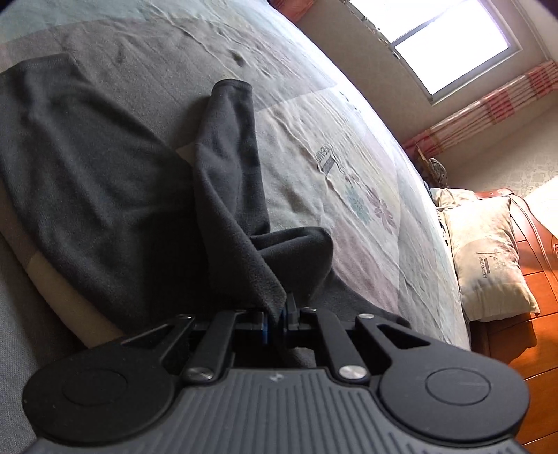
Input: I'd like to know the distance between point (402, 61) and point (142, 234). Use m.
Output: Best guess: 2.694m.
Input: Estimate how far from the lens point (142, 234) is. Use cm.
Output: The camera is 15.0cm from point (142, 234).
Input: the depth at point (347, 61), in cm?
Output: Approximately 200.2cm.
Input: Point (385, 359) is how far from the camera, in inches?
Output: 2.6in from the camera.
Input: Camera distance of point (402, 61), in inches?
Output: Maybe 72.7in.
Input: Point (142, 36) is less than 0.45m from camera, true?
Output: yes
